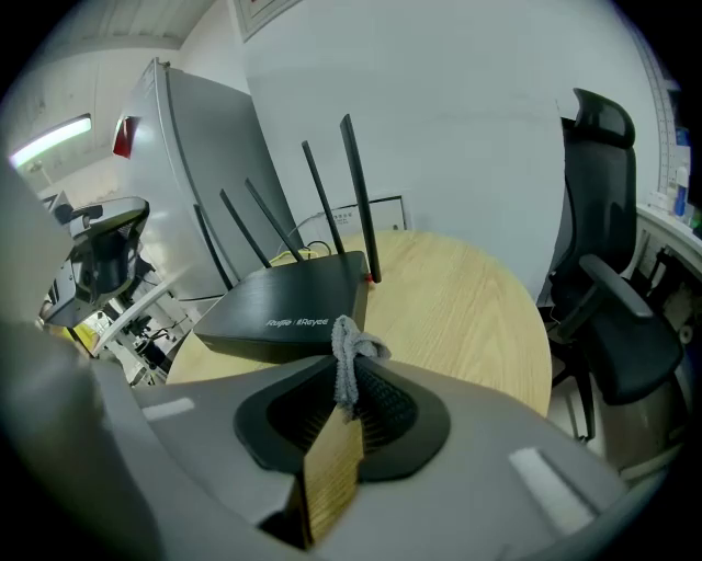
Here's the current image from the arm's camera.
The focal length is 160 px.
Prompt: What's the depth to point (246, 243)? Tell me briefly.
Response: Point (246, 243) sits about 479 mm away.

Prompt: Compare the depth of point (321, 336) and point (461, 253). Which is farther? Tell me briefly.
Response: Point (461, 253) is further away.

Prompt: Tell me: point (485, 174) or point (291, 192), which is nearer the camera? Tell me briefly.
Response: Should be point (485, 174).

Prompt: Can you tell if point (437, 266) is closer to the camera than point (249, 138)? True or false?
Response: True.

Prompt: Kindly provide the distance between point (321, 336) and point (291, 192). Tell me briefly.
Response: 523 mm or so.

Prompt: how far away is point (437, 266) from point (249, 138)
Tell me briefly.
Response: Approximately 789 mm.

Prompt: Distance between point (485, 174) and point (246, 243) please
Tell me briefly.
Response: About 692 mm.

